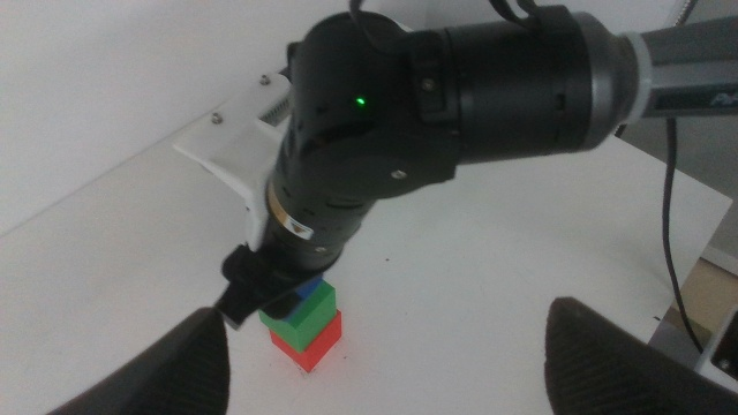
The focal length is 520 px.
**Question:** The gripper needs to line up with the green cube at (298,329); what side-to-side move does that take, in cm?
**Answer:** Close to 6.3 cm to the left.

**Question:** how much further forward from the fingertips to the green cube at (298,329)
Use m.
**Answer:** Close to 0.268 m.

